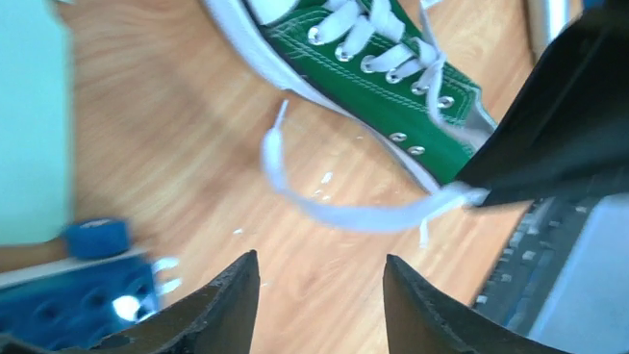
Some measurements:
Hey, is the green shoe within 29 centimeters of your fingertips right now?
A. Yes
B. No
Answer: A.
